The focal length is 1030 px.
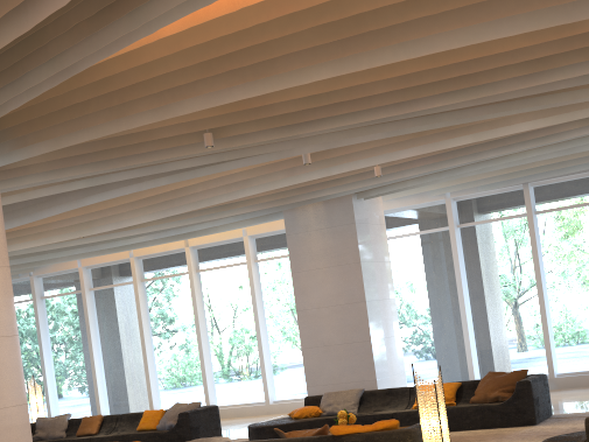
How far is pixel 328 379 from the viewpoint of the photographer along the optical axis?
54.4 feet

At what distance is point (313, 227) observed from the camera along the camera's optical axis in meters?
16.8

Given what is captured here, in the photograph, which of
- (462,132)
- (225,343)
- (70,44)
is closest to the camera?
(70,44)

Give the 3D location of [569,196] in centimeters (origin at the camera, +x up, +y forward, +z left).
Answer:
(39, 1759, -460)

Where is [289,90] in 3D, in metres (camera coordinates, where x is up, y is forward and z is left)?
(1.22, 9.92, 0.05)

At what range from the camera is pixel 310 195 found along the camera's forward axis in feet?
51.4

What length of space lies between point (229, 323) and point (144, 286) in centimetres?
219

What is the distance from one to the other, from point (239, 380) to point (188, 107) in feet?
40.6

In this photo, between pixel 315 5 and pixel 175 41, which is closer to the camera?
pixel 315 5

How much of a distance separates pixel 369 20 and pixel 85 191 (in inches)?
248

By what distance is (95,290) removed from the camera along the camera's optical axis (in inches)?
869

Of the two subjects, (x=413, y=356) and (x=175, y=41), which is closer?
(x=175, y=41)

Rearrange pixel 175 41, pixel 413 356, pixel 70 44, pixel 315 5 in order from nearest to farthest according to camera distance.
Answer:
pixel 70 44
pixel 315 5
pixel 175 41
pixel 413 356

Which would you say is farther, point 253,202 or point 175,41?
point 253,202

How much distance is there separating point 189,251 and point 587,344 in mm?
7915

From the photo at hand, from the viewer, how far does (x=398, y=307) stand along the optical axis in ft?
62.0

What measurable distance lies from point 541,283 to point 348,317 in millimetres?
3497

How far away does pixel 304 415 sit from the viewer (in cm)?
1434

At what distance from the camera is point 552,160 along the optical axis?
16824 mm

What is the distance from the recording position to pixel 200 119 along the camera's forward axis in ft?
33.9

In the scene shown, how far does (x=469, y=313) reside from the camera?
18265 millimetres

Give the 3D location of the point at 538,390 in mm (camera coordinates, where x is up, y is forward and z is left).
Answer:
(-2128, 12974, -3065)

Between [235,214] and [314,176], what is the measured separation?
9.95ft
